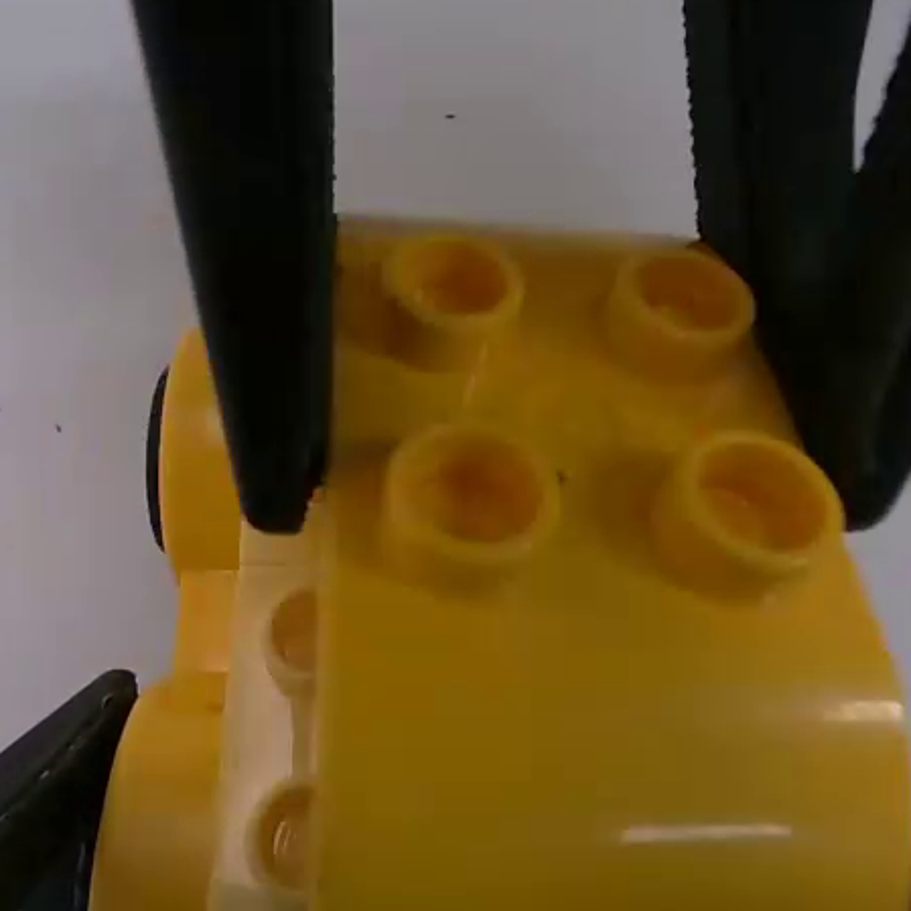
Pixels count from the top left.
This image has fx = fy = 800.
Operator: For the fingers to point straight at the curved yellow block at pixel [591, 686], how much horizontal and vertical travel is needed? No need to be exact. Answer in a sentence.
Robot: Getting the TCP in line with the curved yellow block at pixel [591, 686] takes 11 mm right and 40 mm up.
